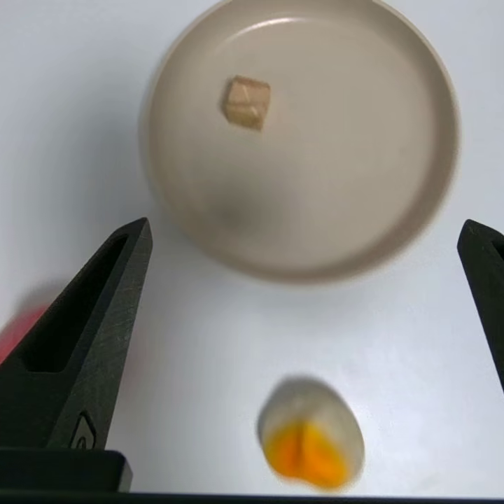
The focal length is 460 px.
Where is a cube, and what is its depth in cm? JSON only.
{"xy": [246, 103], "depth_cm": 31.8}
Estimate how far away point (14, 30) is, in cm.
35.1
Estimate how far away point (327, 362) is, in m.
0.327
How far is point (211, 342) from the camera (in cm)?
32.7
